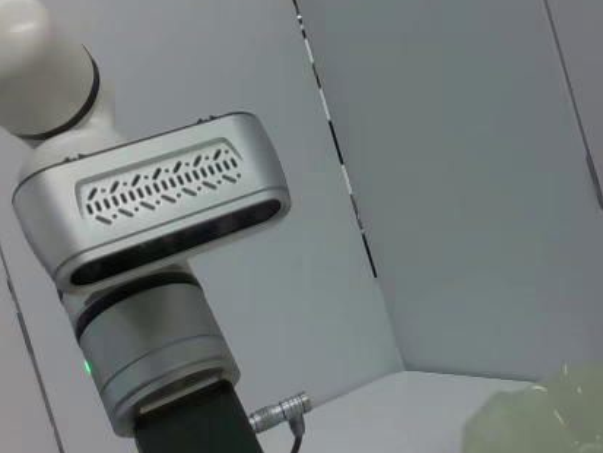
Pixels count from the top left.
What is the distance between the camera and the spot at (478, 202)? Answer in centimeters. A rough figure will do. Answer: 87 cm
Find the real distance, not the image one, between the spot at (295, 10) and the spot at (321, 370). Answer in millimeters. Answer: 433 mm
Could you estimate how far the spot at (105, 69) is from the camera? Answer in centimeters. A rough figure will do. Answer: 97 cm
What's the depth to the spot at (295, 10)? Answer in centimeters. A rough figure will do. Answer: 106 cm
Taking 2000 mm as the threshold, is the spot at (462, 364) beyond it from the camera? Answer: no
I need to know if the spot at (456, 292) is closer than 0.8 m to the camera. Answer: no
